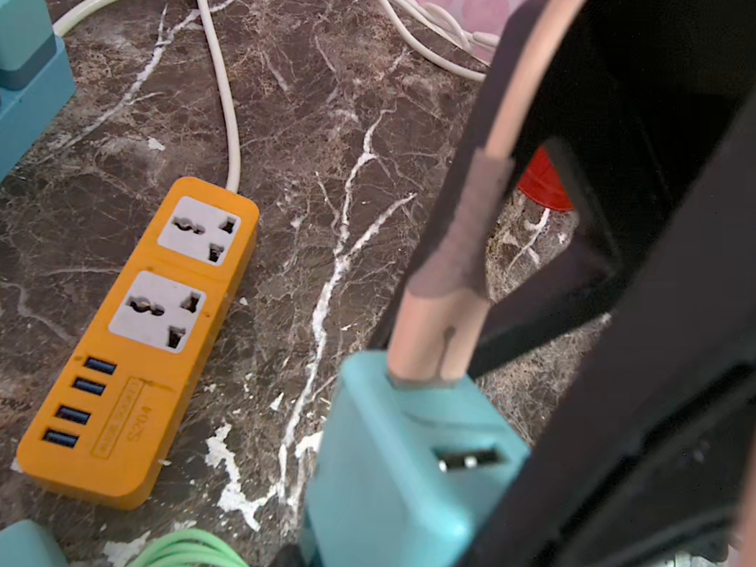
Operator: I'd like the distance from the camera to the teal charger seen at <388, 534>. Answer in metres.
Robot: Looks like 0.068 metres.
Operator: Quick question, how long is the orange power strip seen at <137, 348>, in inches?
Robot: I'd put the orange power strip seen at <137, 348> at 6.3 inches.
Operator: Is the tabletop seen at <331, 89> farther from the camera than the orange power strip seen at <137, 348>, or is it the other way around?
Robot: The farther one is the tabletop.
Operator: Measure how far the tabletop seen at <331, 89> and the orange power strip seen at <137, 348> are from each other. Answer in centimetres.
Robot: I get 26.2 centimetres.
